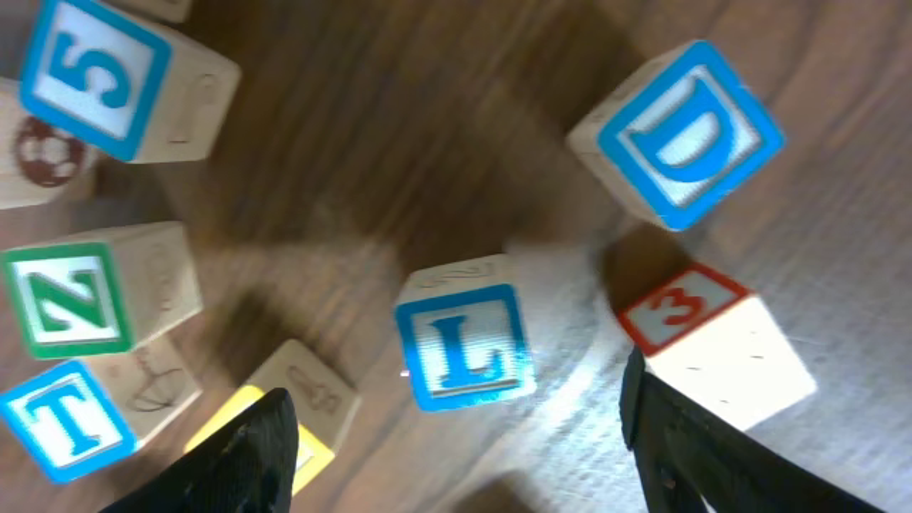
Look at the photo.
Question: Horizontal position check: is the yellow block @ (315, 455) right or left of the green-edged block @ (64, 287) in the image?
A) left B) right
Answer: B)

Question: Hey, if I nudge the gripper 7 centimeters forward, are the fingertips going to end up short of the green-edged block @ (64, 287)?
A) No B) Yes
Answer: A)

